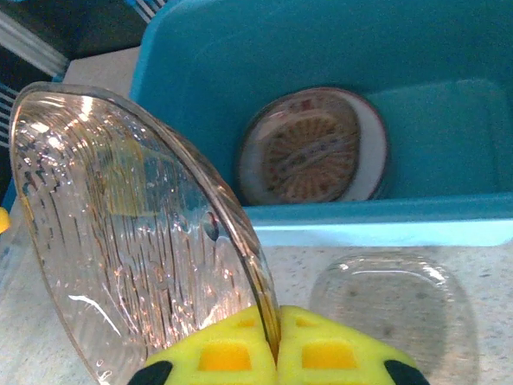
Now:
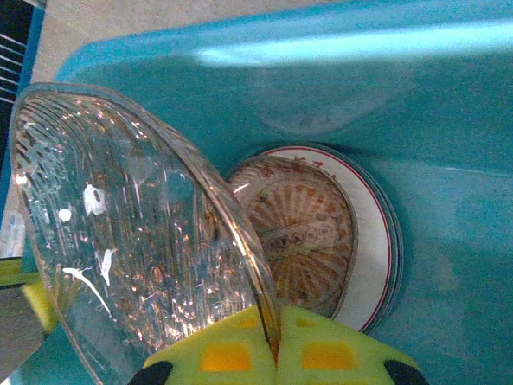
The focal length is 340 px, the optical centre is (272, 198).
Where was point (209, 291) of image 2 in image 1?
moved
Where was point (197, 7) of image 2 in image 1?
hidden
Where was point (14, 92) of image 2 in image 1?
hidden
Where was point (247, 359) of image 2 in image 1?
on the gripper
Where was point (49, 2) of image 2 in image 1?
[68, 73]
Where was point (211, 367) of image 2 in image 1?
on the gripper
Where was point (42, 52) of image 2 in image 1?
hidden
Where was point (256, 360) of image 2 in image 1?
on the gripper
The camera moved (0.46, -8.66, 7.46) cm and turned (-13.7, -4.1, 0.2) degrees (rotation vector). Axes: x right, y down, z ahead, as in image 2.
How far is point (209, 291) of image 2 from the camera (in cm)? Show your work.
Same point in image 1: it moved, so can't triangulate
Depth ~ 13.0 cm
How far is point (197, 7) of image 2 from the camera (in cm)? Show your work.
Same point in image 1: hidden, so can't triangulate
Depth ~ 41.7 cm
